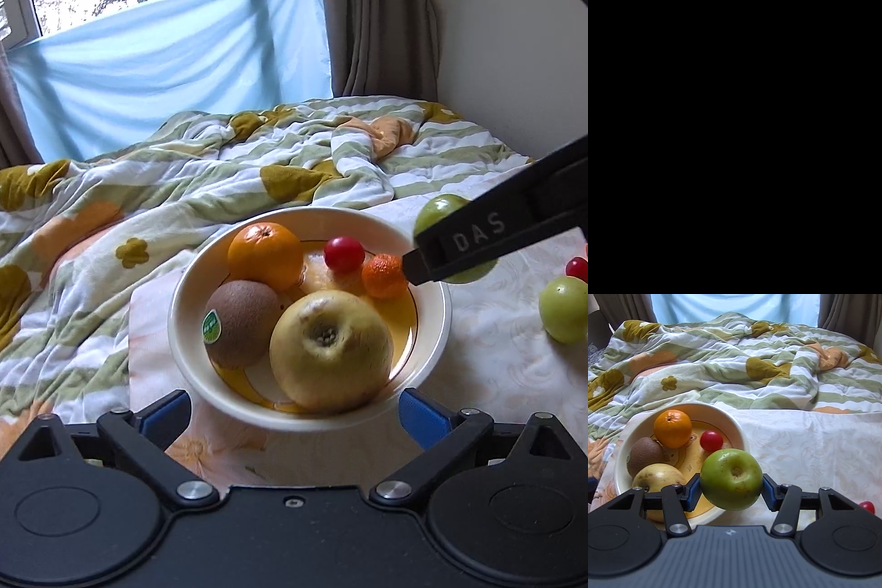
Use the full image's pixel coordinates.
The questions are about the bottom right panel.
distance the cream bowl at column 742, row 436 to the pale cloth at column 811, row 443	10.8 cm
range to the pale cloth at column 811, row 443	25.0 cm
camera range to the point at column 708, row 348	72.0 cm
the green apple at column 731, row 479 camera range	11.2 cm
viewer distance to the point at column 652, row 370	64.8 cm
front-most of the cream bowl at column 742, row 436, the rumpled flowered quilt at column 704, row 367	the cream bowl
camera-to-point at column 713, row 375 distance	61.8 cm
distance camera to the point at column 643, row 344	72.1 cm
